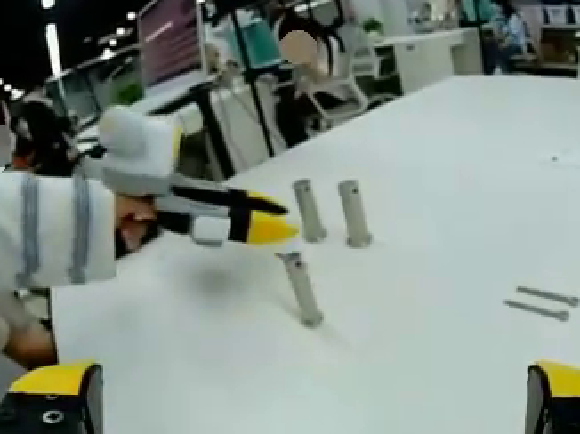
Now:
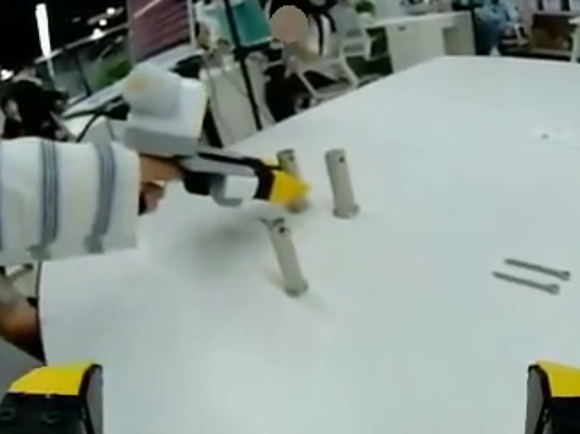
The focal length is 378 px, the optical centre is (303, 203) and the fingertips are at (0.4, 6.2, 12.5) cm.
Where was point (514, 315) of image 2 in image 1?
[523, 342]
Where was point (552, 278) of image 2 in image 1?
[561, 304]
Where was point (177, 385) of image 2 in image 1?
[190, 413]
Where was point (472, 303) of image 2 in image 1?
[483, 331]
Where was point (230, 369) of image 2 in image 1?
[244, 399]
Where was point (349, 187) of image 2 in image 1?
[362, 217]
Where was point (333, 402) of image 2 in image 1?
[346, 431]
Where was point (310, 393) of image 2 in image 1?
[323, 423]
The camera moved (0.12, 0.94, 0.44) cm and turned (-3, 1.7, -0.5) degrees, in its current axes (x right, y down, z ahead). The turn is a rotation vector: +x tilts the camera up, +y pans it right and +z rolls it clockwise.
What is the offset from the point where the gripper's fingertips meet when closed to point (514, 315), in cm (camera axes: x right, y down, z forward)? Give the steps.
Match in image 1: (523, 342)
Lens distortion: too large to triangulate
Estimated depth: about 20.9 cm
Right of the camera: about 13.6 cm
Down from the camera: about 7.2 cm
Offset = (right, down, depth) - fingertips = (13.6, 7.2, 20.9) - (0.4, 6.2, 12.5) = (13.2, 1.0, 8.4) cm
Between the fingers? no
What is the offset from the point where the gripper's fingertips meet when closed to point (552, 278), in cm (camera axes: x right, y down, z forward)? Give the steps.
Match in image 1: (561, 304)
Lens distortion: too large to triangulate
Estimated depth: about 22.4 cm
Right of the camera: about 17.8 cm
Down from the camera: about 5.3 cm
Offset = (right, down, depth) - fingertips = (17.8, 5.3, 22.4) - (0.4, 6.2, 12.5) = (17.4, -0.9, 9.9) cm
Between the fingers? no
